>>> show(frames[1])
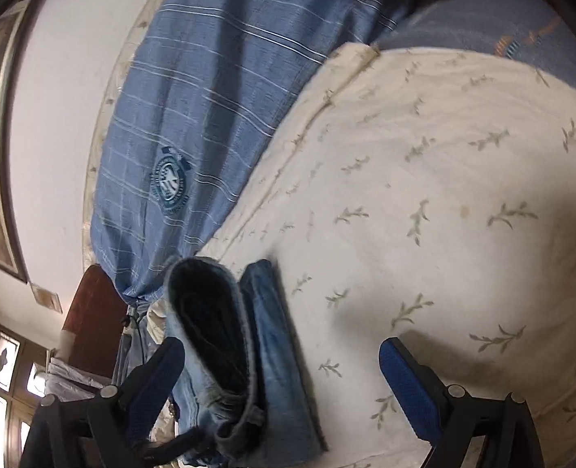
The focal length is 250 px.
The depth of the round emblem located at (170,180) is 0.517 m.
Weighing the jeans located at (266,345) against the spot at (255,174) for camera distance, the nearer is the jeans located at (266,345).
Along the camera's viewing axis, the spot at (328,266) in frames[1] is 0.178 m out.
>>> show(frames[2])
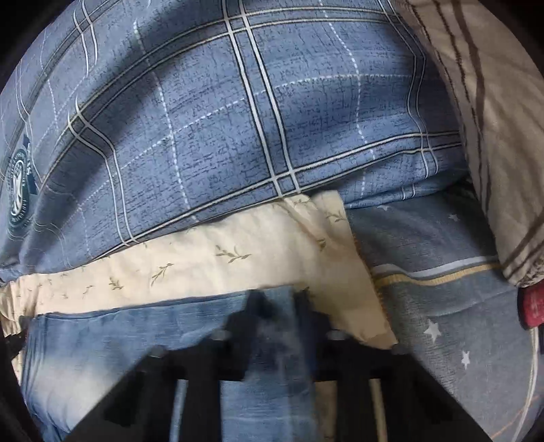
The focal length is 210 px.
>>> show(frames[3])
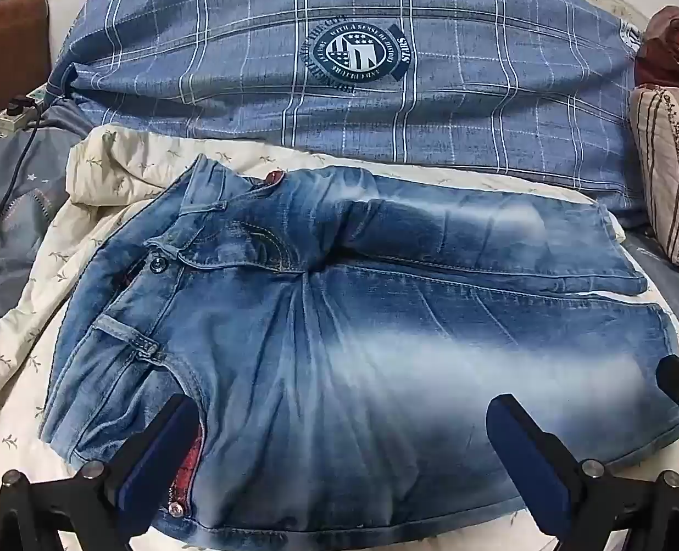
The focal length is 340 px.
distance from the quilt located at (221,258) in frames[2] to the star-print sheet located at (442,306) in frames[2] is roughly 0.165 m
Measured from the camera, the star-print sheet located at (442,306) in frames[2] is 0.110 m away.
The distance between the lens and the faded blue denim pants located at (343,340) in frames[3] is 0.230 m.
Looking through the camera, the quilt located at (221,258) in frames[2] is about 0.139 m away.
